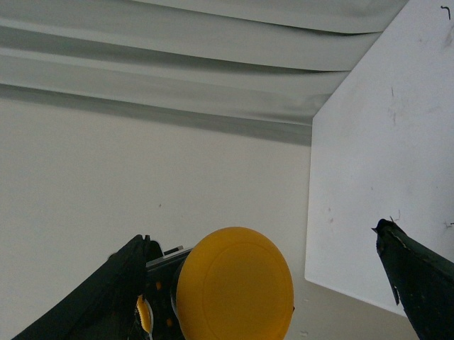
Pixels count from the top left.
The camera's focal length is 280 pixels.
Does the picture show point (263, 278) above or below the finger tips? Below.
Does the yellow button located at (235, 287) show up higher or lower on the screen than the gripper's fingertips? Lower.
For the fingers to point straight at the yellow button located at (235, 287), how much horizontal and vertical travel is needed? 0.2 inches to the left, 0.1 inches down.
